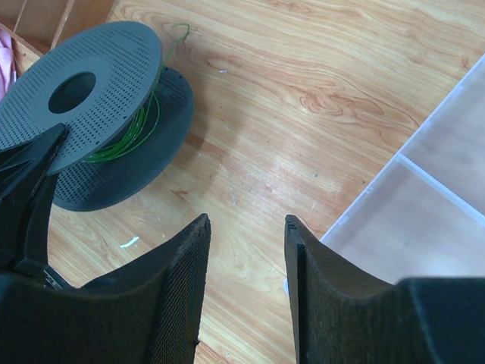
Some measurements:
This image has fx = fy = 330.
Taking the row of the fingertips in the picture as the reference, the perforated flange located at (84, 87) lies above it.
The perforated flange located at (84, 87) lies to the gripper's left.
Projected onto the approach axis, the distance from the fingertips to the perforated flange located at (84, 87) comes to 20.7cm.
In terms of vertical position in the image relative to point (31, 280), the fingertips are further up.
